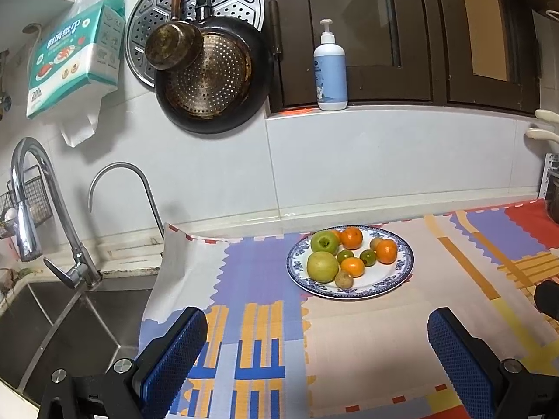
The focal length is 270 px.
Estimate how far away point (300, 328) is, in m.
0.345
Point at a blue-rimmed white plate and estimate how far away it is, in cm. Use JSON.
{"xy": [397, 275], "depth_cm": 40.6}
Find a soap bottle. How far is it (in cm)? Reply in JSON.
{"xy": [330, 66], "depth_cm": 42.6}
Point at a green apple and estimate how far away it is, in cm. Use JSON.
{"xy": [323, 242], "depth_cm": 46.6}
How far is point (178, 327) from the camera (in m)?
0.085
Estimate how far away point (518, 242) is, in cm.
45.7
